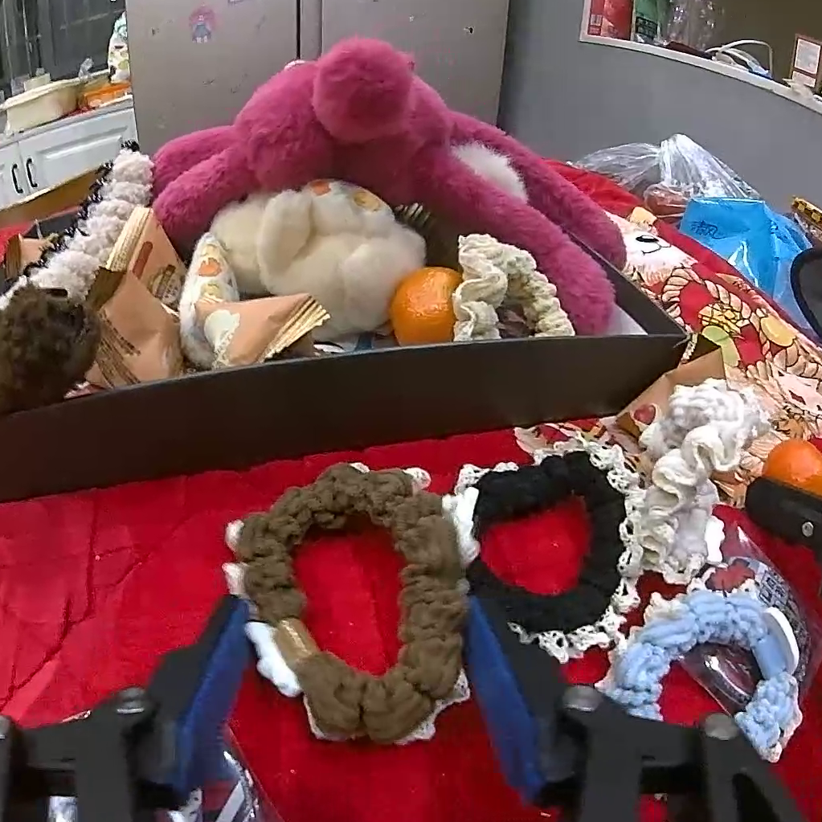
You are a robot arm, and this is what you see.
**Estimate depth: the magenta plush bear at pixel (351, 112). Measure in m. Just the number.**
0.119

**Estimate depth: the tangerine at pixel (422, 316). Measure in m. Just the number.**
0.164

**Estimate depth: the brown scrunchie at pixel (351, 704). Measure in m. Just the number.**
0.098

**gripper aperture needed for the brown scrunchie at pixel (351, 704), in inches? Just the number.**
1.8

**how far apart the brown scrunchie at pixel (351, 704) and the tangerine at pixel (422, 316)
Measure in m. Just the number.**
0.126

